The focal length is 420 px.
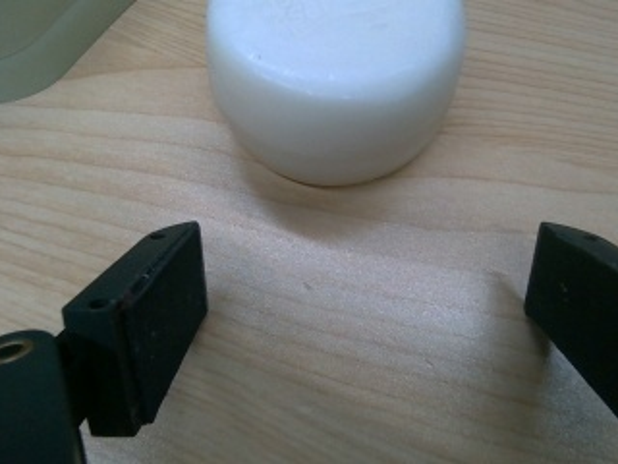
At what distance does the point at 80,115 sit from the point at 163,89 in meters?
0.026

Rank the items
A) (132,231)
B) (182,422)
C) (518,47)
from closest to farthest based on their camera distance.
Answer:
1. (182,422)
2. (132,231)
3. (518,47)

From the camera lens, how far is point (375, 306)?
0.333 ft

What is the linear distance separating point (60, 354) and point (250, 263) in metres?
0.051

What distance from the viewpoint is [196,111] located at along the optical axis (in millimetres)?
132

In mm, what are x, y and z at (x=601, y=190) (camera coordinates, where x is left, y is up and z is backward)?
(-83, 12, -114)

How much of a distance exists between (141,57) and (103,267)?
77 mm

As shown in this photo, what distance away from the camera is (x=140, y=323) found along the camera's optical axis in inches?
2.61

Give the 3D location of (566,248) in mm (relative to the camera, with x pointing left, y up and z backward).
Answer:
(-49, -3, -77)

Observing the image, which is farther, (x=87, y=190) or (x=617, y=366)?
(x=87, y=190)

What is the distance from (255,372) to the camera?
0.096 m

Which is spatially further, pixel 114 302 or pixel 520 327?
pixel 520 327

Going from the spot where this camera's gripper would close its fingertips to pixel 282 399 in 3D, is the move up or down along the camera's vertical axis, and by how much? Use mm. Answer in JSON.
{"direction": "down", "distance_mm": 28}

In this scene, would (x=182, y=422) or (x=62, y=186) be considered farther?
(x=62, y=186)

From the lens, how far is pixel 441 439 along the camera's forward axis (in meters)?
0.088

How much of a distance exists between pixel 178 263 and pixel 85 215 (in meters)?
0.052

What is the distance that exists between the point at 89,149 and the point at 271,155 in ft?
0.195

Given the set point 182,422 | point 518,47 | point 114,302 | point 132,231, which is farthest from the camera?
point 518,47

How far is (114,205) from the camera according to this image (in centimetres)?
11.7

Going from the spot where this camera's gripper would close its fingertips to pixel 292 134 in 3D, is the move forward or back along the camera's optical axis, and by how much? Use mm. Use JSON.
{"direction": "back", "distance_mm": 17}

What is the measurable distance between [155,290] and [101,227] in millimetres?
54

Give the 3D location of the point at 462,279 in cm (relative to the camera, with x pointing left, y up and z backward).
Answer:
(-3.9, -1.2, -10.4)

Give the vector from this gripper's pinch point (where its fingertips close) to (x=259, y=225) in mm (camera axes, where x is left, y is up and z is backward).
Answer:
(28, 10, -1)

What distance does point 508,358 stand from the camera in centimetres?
9.5

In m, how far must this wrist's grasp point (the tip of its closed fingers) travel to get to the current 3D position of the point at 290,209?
0.025

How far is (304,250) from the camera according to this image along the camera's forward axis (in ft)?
0.358

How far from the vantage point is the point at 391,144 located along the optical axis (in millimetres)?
98
